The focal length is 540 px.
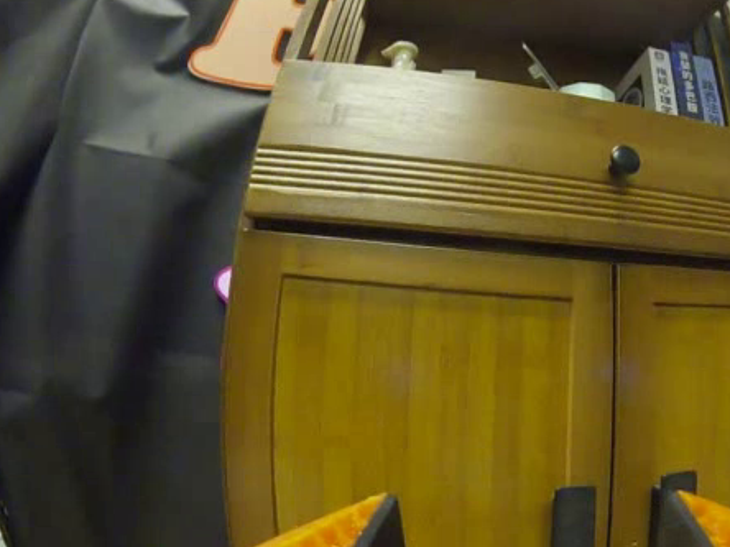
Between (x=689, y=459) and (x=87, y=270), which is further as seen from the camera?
(x=87, y=270)

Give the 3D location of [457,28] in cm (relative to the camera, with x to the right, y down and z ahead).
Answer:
(12.7, -45.6, 77.0)

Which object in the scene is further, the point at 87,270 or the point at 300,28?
the point at 87,270

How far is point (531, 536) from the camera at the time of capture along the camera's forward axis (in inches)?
12.23

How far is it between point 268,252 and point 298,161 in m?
0.074

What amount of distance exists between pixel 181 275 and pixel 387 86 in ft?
1.401

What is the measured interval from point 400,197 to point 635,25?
63.2 cm

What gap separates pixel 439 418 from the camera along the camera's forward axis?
0.330 meters

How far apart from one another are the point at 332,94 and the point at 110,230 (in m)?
0.401

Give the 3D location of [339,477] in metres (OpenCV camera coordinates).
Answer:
(-0.025, 0.149, 0.323)

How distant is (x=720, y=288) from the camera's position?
0.343 metres

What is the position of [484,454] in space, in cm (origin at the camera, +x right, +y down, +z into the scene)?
(7.3, 13.7, 32.5)

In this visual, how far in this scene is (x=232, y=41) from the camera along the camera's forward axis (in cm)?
74.7

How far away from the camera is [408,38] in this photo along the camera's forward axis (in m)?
0.768

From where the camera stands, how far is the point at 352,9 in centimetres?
63.2

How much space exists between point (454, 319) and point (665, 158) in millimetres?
229

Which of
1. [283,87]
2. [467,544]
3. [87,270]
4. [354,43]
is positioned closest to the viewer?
[467,544]

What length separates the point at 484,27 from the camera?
753 mm

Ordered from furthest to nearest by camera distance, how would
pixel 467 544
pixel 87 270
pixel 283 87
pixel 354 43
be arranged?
pixel 354 43 → pixel 87 270 → pixel 283 87 → pixel 467 544

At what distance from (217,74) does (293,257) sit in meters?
0.536

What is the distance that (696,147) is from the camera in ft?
1.202

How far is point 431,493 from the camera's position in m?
0.321
